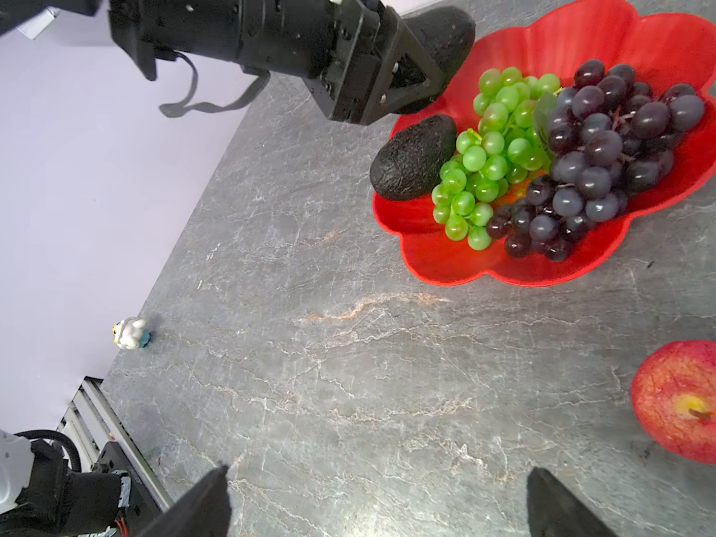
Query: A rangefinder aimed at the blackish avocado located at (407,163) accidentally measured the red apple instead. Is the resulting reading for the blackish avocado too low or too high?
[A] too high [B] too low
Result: B
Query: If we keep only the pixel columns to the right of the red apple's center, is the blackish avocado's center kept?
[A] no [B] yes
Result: A
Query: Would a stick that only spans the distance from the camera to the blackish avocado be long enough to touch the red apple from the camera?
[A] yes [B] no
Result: A
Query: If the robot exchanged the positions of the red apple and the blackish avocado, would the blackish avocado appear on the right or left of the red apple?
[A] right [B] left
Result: A
